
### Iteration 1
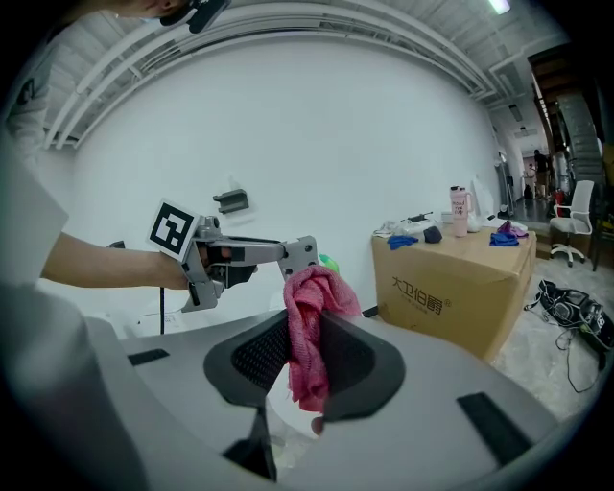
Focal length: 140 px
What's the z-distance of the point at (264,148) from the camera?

approximately 72.0 centimetres

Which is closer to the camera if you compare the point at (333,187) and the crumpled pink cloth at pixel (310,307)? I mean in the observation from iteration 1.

the crumpled pink cloth at pixel (310,307)


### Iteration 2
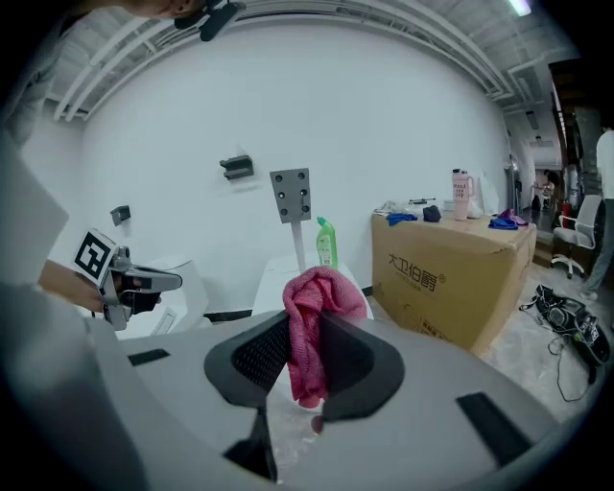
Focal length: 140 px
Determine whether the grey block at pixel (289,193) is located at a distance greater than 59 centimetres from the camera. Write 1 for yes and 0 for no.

0

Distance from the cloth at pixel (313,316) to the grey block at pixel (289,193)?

approximately 20.3 centimetres

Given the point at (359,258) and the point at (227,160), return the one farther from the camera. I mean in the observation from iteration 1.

the point at (359,258)

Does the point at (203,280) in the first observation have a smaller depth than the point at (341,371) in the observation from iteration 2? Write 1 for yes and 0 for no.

0

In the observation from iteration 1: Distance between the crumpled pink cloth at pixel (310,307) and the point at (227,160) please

approximately 90.8 centimetres

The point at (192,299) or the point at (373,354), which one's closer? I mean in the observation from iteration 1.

the point at (373,354)

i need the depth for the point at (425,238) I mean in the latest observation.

approximately 49.1 centimetres

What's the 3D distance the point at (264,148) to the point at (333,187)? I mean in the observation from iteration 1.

approximately 46.1 centimetres

